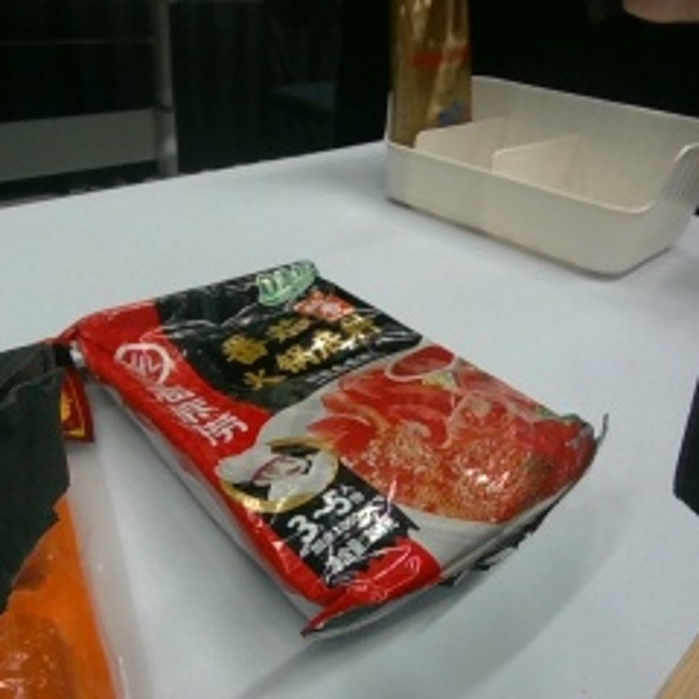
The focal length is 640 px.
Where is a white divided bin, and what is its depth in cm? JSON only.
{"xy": [575, 173], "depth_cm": 53.7}
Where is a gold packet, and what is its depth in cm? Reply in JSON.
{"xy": [429, 106], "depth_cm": 52.1}
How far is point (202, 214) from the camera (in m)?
0.498
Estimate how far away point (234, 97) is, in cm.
247.4
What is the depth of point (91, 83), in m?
1.959
